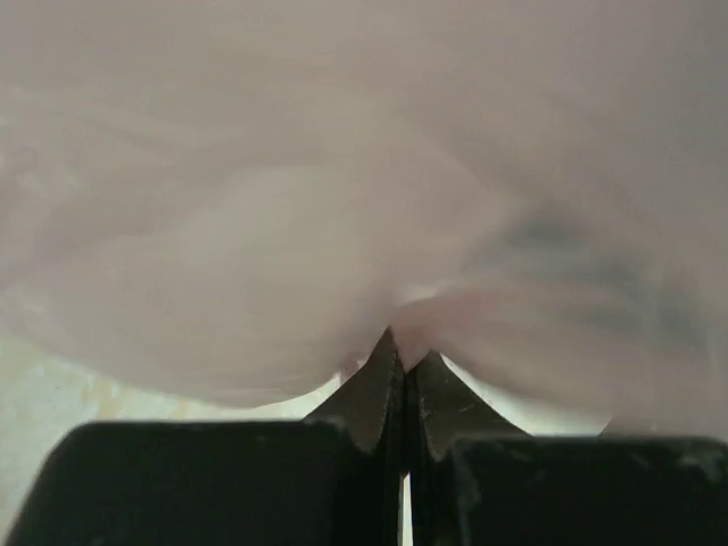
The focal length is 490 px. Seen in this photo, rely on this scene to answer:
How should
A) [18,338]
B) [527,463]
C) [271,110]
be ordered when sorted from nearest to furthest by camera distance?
[527,463] < [271,110] < [18,338]

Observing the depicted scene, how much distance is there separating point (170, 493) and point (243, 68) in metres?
0.254

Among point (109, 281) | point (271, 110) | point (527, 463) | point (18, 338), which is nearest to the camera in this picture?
point (527, 463)

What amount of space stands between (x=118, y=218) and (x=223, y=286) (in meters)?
0.069

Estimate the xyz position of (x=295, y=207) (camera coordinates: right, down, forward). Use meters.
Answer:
(-0.035, -0.034, 0.257)

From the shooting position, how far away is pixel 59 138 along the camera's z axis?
27.5 centimetres

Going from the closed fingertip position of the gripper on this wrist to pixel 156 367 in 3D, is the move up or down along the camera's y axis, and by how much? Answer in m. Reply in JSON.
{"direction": "down", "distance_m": 0.033}

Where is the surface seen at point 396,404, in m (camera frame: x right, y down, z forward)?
(0.006, 0.024, 0.090)

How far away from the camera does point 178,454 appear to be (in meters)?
0.035

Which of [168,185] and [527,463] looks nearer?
[527,463]

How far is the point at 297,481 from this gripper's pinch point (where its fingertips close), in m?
0.117

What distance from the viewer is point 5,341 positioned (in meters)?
0.303

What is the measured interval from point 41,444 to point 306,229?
20.9cm

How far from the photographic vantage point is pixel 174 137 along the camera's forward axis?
264mm

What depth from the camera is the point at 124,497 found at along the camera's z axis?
3.4 cm

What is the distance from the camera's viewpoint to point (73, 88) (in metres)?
0.272

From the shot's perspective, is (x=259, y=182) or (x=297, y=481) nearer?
(x=297, y=481)

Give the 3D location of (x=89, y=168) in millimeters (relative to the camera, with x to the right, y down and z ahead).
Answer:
(-147, -56, 275)

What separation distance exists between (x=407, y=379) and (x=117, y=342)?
0.745 ft

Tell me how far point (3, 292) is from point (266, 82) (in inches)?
7.41

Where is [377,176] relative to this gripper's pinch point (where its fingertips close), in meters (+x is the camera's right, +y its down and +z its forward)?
(-0.006, -0.067, 0.098)

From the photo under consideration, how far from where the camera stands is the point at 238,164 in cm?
26.0

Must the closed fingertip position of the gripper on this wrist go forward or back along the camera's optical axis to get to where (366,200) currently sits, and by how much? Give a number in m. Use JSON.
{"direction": "forward", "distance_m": 0.100}

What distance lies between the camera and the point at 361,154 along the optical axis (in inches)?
9.73

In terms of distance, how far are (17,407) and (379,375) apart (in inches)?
11.46

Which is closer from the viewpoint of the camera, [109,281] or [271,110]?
[271,110]

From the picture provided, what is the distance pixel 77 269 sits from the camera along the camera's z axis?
0.284 m
